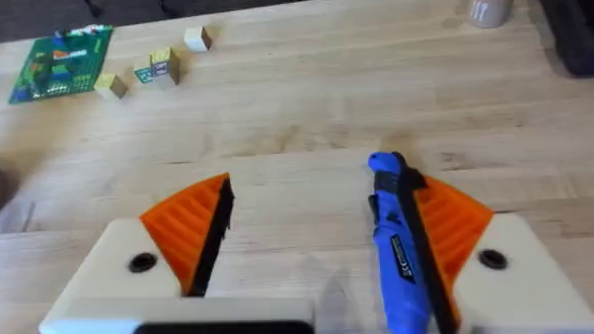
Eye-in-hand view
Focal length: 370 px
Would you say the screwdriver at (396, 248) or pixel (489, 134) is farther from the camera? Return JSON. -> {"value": "pixel (489, 134)"}
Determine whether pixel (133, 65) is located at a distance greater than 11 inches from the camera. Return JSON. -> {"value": true}
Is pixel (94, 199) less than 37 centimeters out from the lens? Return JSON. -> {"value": false}
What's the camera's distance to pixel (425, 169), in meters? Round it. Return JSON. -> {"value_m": 0.46}
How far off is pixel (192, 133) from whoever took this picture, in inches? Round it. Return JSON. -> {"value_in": 22}
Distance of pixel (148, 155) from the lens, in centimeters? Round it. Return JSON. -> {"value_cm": 56}
